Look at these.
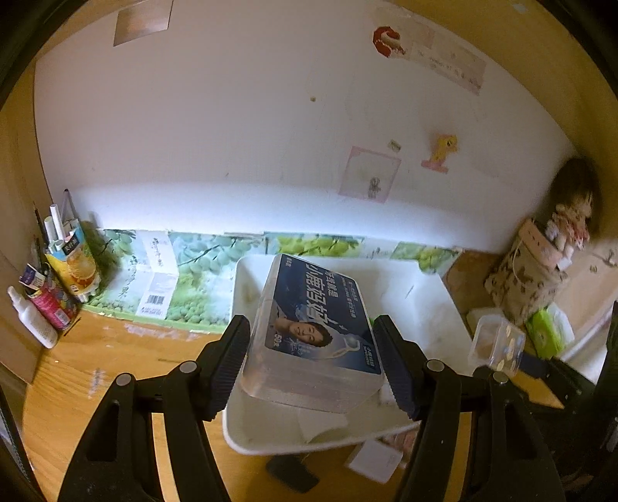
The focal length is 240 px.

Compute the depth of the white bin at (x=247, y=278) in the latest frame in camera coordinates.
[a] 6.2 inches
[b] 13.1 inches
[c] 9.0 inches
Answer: [b] 13.1 inches
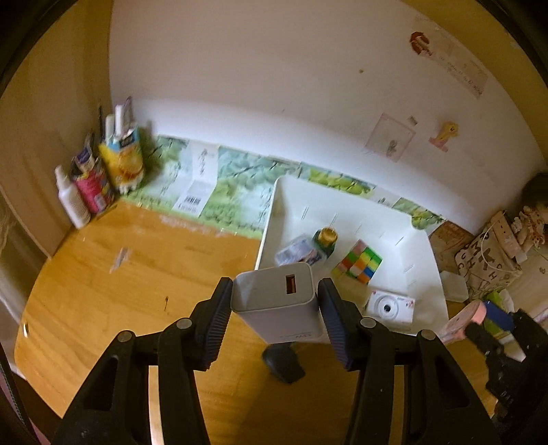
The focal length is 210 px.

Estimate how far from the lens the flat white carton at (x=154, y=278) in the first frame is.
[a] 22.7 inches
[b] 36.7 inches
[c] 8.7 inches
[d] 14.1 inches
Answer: [d] 14.1 inches
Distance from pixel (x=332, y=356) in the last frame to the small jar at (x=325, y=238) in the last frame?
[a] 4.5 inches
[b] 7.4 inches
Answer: [b] 7.4 inches
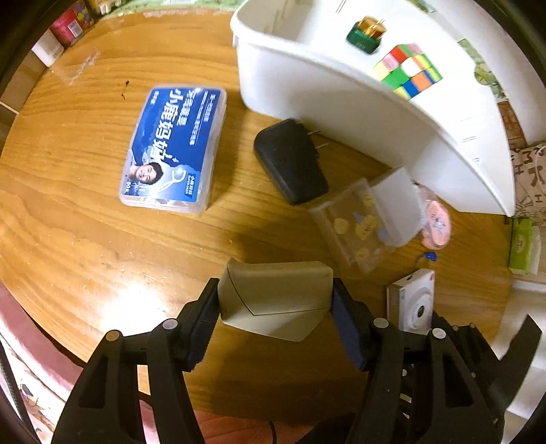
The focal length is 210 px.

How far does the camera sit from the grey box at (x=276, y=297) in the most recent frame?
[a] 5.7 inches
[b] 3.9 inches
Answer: [b] 3.9 inches
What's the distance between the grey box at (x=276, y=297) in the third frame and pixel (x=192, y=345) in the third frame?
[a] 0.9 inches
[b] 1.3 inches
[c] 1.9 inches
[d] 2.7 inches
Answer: [c] 1.9 inches
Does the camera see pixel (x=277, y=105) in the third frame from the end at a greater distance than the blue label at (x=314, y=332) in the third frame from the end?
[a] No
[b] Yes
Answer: [b] Yes
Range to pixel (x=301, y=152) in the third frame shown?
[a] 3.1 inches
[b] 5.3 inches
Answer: [b] 5.3 inches
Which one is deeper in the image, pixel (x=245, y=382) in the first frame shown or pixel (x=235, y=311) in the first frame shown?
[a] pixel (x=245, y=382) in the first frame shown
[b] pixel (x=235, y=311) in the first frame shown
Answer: [b] pixel (x=235, y=311) in the first frame shown
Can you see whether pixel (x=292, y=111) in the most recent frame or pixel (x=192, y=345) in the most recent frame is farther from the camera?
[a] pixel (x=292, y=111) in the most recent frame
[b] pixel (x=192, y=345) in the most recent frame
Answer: [a] pixel (x=292, y=111) in the most recent frame
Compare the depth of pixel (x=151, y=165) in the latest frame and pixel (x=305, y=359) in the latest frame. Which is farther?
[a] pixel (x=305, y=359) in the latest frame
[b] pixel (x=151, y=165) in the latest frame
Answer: [a] pixel (x=305, y=359) in the latest frame
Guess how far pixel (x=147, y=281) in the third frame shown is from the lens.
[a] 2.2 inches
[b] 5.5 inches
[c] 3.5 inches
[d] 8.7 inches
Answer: [b] 5.5 inches
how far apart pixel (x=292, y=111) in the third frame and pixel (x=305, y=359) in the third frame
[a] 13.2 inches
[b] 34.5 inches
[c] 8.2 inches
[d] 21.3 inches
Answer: [c] 8.2 inches
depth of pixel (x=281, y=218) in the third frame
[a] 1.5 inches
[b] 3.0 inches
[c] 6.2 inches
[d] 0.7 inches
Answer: [c] 6.2 inches
